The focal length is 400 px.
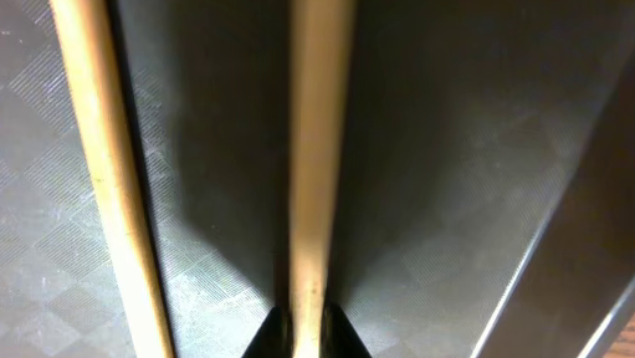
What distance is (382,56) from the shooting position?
7.2 centimetres

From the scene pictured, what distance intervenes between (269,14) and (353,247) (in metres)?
0.05

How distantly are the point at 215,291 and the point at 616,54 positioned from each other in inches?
3.67

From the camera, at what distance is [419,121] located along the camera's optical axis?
3.07 inches

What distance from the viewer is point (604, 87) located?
0.08 metres

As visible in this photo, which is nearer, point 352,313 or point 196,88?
point 196,88

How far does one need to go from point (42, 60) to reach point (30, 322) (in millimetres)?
66

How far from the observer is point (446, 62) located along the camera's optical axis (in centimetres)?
7.4

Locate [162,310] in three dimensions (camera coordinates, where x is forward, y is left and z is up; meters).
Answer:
(0.094, 0.037, -0.031)

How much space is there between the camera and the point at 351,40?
0.07 metres

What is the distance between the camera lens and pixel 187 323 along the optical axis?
97mm

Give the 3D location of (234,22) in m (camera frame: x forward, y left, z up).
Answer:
(0.068, 0.014, 0.026)

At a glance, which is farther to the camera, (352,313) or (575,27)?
(352,313)

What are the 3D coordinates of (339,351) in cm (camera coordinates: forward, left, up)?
(7.3, -0.4, -3.2)

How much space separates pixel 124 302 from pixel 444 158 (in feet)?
0.26

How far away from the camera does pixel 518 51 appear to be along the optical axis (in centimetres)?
7.4

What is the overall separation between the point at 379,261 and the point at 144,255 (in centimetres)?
5.2

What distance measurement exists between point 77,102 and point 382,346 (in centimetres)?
9.0

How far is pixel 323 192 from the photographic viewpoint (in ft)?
0.27

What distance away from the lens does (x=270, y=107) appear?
7.4cm
